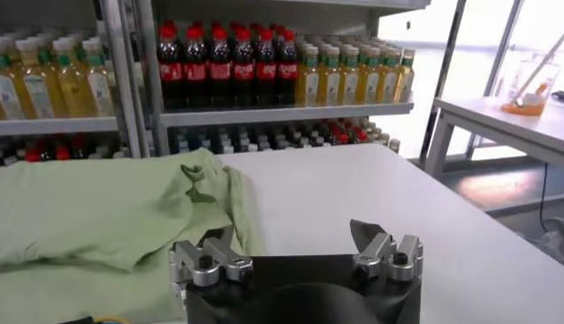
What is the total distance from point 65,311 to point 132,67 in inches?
24.81

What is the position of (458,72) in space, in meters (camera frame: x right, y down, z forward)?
(1.139, -0.579, 1.888)

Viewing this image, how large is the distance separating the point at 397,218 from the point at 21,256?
0.38 meters

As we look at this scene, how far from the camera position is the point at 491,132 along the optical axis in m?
0.77

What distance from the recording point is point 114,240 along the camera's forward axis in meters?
0.29

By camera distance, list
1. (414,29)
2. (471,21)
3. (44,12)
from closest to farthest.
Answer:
(44,12) → (414,29) → (471,21)

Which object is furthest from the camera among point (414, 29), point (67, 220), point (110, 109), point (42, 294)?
point (414, 29)

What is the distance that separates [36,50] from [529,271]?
1.06 meters

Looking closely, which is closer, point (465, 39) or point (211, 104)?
point (211, 104)

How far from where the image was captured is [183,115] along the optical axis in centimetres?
87.8

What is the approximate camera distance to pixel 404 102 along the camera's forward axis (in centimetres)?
108.4

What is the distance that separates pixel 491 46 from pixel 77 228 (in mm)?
2338

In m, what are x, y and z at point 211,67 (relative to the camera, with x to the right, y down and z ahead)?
(-0.207, -0.278, 0.880)

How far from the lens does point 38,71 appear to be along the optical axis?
77.5 cm

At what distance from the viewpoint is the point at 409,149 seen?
6.079ft

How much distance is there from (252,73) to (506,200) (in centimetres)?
183.1

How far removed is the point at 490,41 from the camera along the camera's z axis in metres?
1.84

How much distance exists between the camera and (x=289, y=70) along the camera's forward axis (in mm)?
934

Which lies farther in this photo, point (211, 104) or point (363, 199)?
point (211, 104)

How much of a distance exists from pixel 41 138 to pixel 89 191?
815 millimetres

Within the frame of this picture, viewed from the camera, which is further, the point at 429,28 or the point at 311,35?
the point at 429,28

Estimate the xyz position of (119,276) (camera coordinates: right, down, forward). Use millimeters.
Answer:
(-138, 97, 251)

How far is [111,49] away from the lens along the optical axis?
68.8 centimetres
